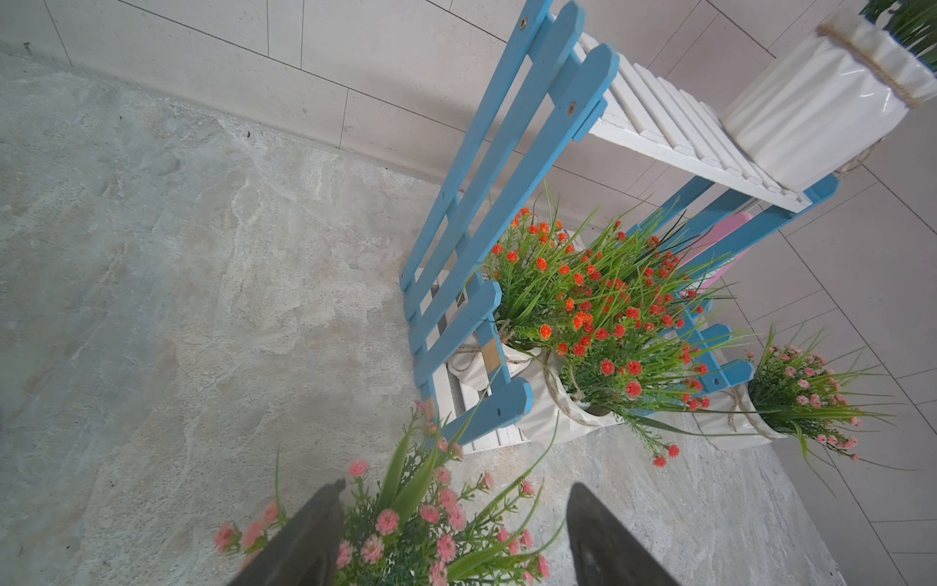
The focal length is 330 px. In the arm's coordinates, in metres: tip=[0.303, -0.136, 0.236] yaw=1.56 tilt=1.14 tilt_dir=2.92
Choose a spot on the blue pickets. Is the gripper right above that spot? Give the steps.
Blue pickets: at (588, 76)
Going straight down, the gripper lands at: (387, 512)
Gap right in the picture ≈ 0.041 m
Gap up in the picture ≈ 0.159 m
Picture right, in the arm's axes = (cos(yaw), sin(yaw)) = (cos(1.56), sin(1.56)) = (0.011, 1.000)
Picture up, in the arm's axes = (-sin(yaw), cos(yaw)) = (-1.000, 0.011)
Move = gap right × picture right + gap up × picture up = 0.041 × (0.011, 1.000) + 0.159 × (-1.000, 0.011) = (-0.159, 0.043) m
Goal = tip + move = (0.303, -0.136) + (-0.159, 0.043) = (0.144, -0.093) m
Distance to move = √((-0.159)² + 0.043²) = 0.165 m
Lined up (within 0.02 m)? 0.165 ≥ 0.02, so no
